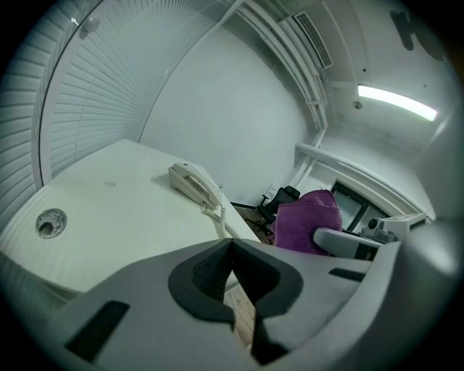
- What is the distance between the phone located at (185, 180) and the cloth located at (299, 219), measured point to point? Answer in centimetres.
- Looks like 33.5 cm.
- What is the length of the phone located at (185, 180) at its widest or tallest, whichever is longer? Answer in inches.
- close to 8.1 in
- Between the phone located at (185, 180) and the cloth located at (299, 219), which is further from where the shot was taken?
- Looks like the phone.
